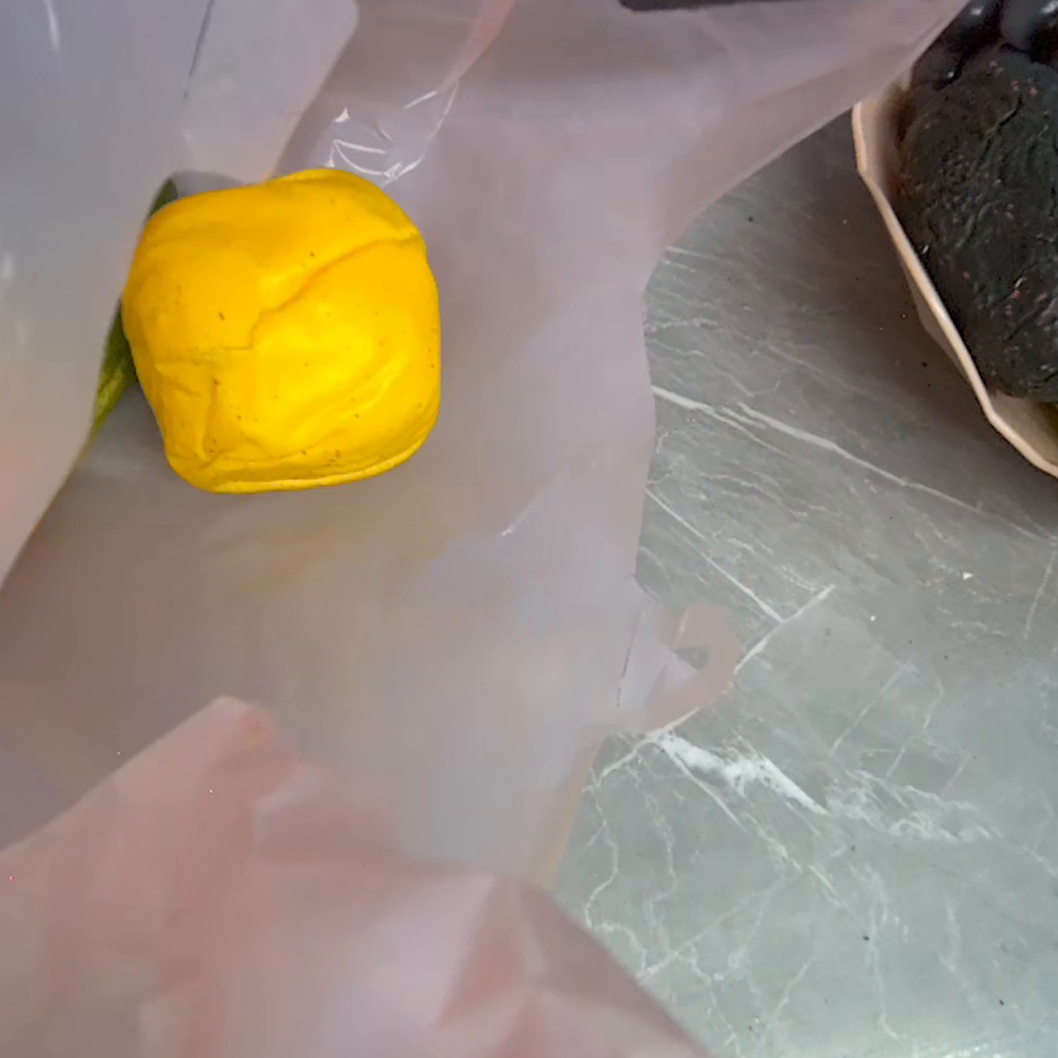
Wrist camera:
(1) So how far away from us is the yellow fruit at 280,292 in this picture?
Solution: I'd say 193 mm.
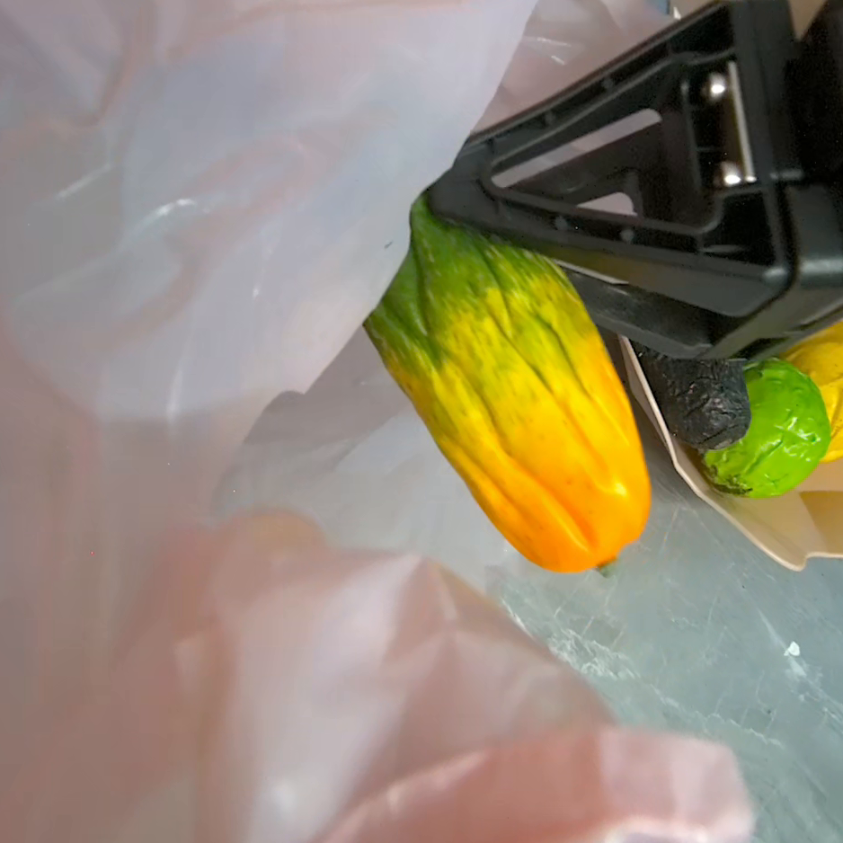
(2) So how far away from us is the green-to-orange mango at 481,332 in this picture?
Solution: I'd say 135 mm.
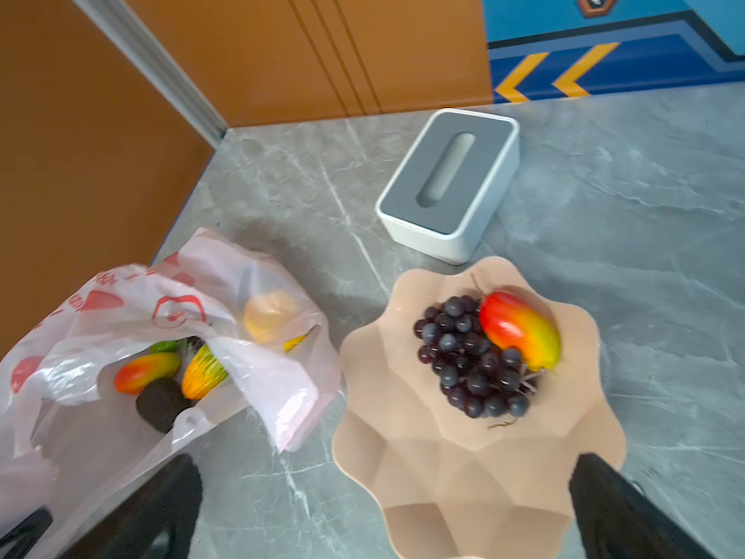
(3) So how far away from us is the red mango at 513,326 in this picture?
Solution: I'd say 333 mm.
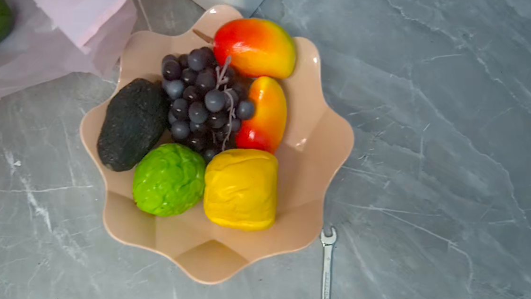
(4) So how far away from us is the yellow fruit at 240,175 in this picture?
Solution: I'd say 276 mm.
